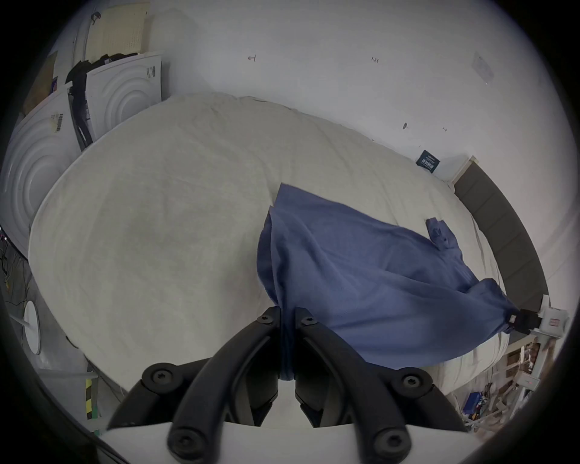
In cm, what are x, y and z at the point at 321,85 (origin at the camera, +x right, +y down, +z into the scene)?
(16.9, -80.8, 70.3)

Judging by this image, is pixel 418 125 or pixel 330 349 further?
pixel 418 125

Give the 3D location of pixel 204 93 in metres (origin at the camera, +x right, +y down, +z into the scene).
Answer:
(-0.500, -0.815, 0.704)

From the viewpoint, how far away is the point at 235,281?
219 mm

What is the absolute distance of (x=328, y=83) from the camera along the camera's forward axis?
687mm

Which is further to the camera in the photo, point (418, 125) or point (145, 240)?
point (418, 125)

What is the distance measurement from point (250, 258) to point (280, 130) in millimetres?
478

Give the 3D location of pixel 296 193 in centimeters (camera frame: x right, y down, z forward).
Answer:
(1.1, -7.4, 32.0)

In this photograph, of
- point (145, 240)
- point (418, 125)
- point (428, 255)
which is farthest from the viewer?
point (418, 125)

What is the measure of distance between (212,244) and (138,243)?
130mm

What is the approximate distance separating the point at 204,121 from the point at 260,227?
1.569 ft

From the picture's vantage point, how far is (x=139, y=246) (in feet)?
0.66

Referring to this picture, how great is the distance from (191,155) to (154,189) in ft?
0.42

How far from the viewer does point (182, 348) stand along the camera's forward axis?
15.1 cm

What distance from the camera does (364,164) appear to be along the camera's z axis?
0.54m

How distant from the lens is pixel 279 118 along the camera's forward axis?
23.92 inches

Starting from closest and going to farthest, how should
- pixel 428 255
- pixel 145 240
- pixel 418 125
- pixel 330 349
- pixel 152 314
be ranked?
pixel 330 349 → pixel 152 314 → pixel 145 240 → pixel 428 255 → pixel 418 125

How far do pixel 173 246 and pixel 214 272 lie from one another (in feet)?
0.26

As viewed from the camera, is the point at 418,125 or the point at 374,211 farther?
the point at 418,125

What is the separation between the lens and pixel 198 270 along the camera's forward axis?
8.39 inches

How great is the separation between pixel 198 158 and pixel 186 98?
2.255 feet

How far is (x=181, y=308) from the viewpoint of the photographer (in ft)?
0.58

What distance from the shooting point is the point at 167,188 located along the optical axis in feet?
0.89
